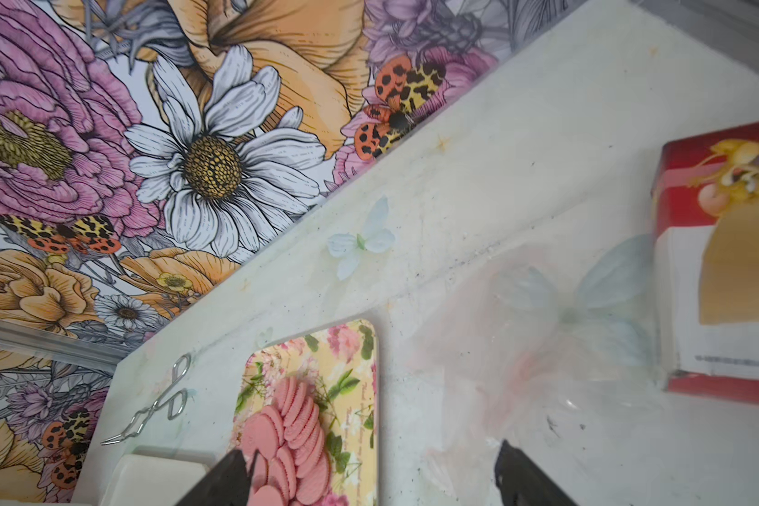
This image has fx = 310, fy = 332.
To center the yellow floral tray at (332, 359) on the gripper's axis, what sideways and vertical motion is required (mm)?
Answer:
It's 49 mm left and 130 mm down.
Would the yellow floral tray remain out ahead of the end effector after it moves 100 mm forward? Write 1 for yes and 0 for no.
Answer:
1
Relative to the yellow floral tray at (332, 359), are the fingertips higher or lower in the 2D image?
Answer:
The fingertips are lower in the 2D image.
